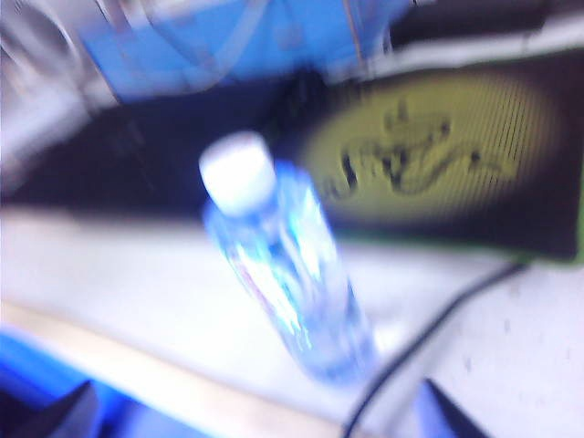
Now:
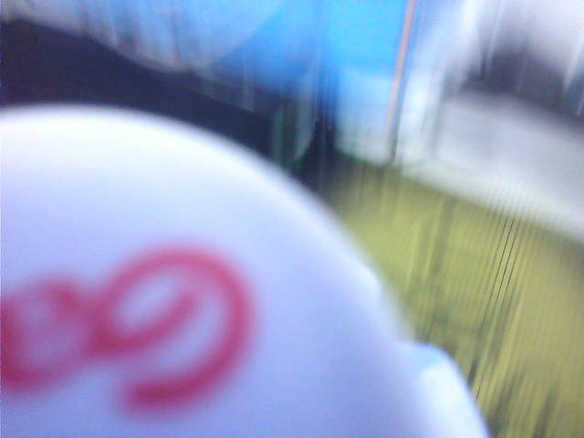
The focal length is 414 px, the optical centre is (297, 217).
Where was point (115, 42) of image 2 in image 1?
[180, 90]
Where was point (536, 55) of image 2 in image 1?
out of view
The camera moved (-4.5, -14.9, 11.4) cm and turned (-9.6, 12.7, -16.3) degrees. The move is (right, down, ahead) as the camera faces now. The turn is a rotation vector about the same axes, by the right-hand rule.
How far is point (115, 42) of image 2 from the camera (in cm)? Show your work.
In image 1: (180, 90)
Lens distortion: small
With the camera's turn undone = (180, 90) rotated by (9.6, -12.7, 16.3) degrees = (119, -53)
Shift in y = -53 - 42 = -95 px
Pixels from centre = -53 - 217 = -270 px
Depth = (focal length * move down - pixels from centre * move ahead) / shift = (414 * (-14.9) - (-270) * 11.4) / (-95) = (-6168.6 - (-3078)) / (-95) = -3090.6 / (-95) = 32.5 cm
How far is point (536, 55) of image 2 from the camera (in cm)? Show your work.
In image 1: out of view, so can't triangulate
Depth by eye: about 32.3 cm
